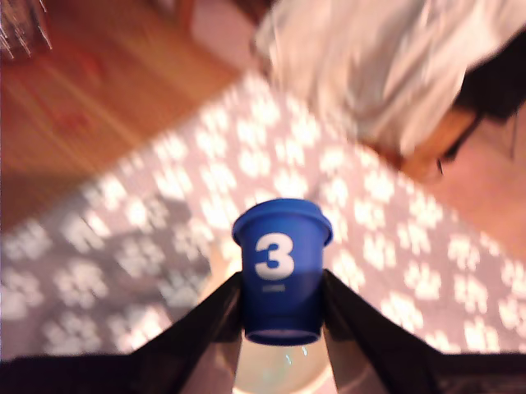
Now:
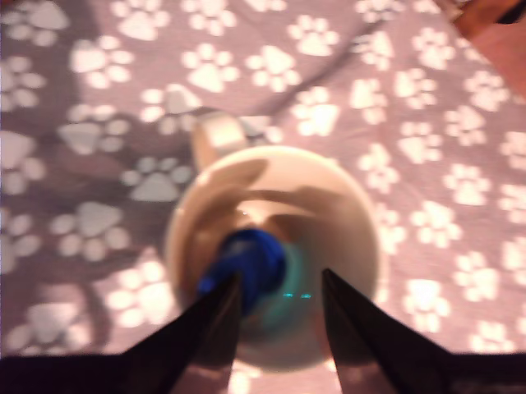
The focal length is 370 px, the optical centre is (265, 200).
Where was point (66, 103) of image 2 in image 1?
[126, 240]
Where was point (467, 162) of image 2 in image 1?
[418, 265]
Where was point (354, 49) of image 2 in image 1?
[321, 191]
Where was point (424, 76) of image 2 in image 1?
[375, 206]
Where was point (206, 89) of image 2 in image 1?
[218, 224]
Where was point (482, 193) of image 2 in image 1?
[434, 288]
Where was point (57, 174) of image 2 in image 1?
[117, 288]
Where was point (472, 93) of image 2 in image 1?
[414, 215]
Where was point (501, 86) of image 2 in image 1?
[436, 208]
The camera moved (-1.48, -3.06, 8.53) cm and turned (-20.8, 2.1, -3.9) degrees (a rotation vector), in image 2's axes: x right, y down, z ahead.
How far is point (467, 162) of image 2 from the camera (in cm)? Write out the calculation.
Same point in image 1: (418, 265)
Lens distortion: small
Corrected for the turn = (418, 265) rotated by (20.8, -2.1, 3.9) degrees = (402, 139)
Parallax in x = 402 - 467 = -65 px
Pixels from centre = 402 - 265 = 137 px
Depth = (focal length * move right - pixels from centre * move ahead) / parallax = (370 * (-1.48) - 137 * 8.53) / (-65) = (-547.6 - 1168.61) / (-65) = -1716.21 / (-65) = 26.4 cm
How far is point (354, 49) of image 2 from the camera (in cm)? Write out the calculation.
Same point in image 1: (321, 191)
Lens distortion: small
Corrected for the turn = (321, 191) rotated by (20.8, -2.1, 3.9) degrees = (316, 53)
Parallax in x = 316 - 354 = -38 px
Pixels from centre = 316 - 265 = 51 px
Depth = (focal length * move right - pixels from centre * move ahead) / parallax = (370 * (-1.48) - 51 * 8.53) / (-38) = (-547.6 - 435.03) / (-38) = -982.63 / (-38) = 25.9 cm
